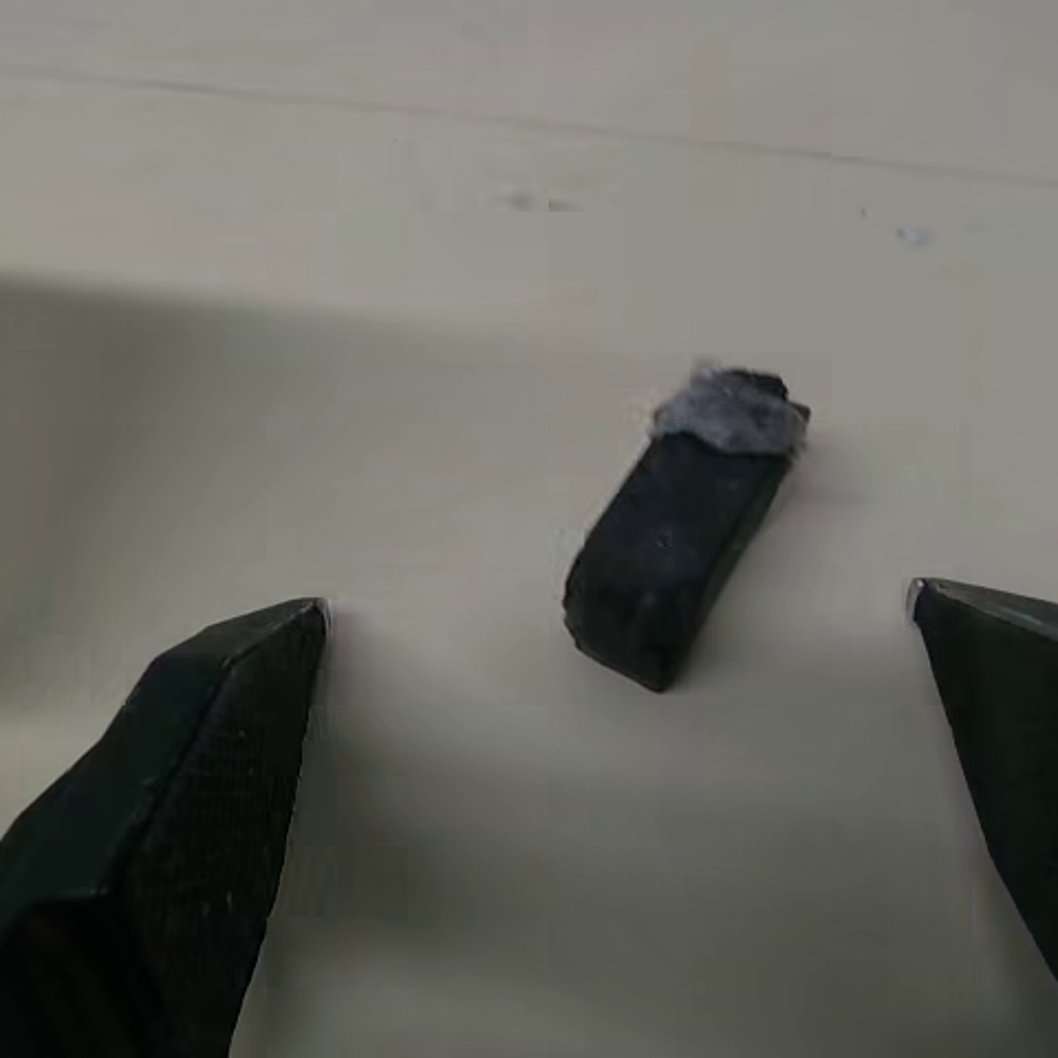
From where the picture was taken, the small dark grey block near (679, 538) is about 4 in away.
